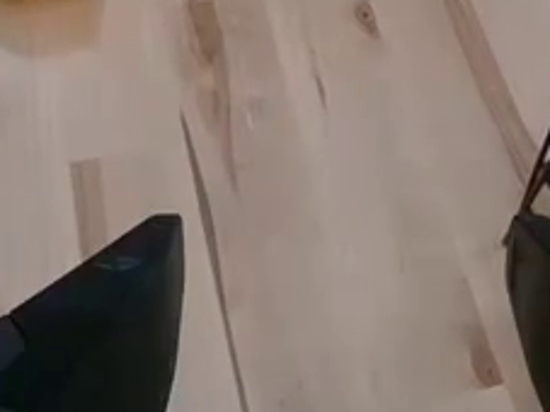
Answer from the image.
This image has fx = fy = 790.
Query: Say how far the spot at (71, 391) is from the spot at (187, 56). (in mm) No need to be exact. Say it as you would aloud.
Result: two hundred fifty-nine millimetres
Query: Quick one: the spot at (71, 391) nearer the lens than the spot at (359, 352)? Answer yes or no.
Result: yes
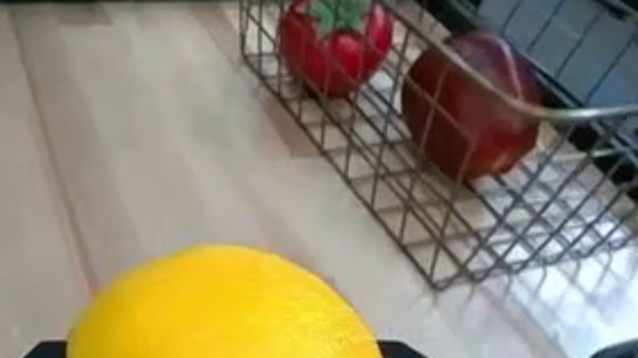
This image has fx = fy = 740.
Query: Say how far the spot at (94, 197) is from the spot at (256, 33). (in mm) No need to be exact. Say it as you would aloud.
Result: two hundred thirty-six millimetres
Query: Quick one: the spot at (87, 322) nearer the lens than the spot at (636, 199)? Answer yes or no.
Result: yes
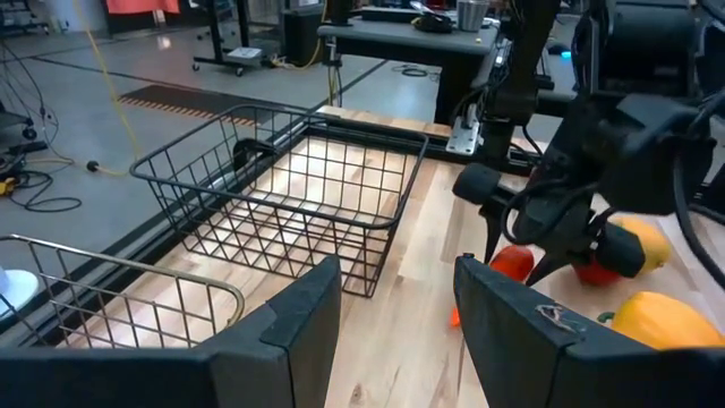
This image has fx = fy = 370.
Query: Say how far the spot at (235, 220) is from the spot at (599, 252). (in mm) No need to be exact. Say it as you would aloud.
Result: four hundred thirty-four millimetres
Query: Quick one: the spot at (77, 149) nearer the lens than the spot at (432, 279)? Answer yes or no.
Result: no
